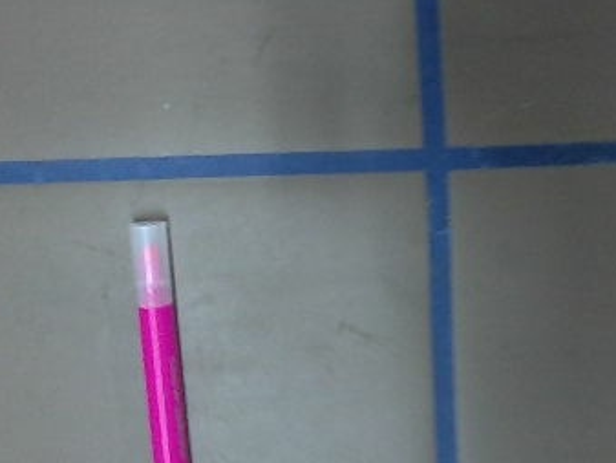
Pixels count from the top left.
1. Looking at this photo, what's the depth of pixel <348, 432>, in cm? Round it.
37 cm.
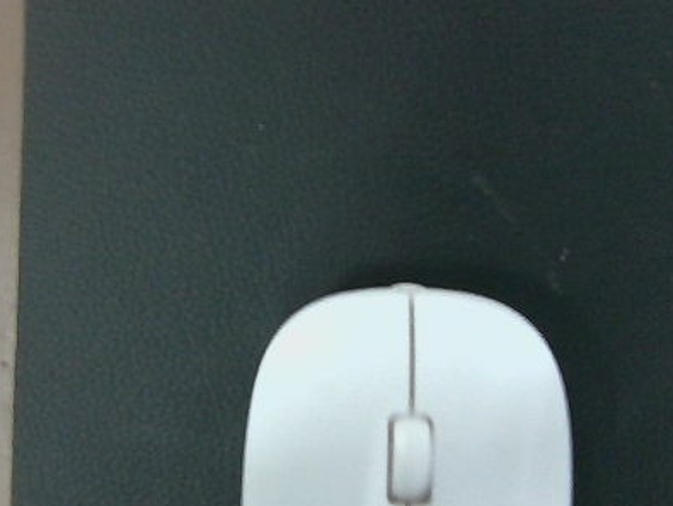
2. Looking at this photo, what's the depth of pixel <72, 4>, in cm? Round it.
14 cm.
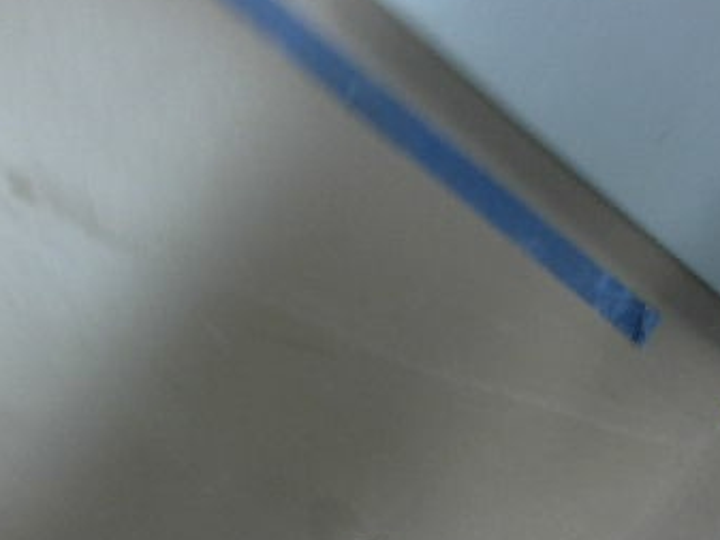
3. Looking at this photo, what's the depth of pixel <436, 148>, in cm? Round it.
30 cm.
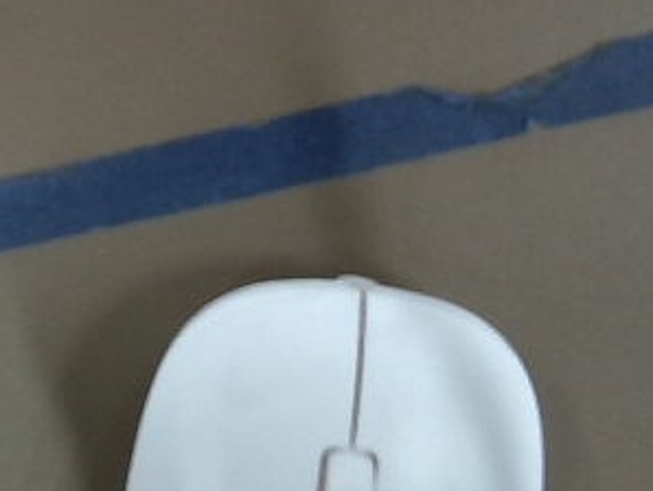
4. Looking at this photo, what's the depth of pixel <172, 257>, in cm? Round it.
14 cm.
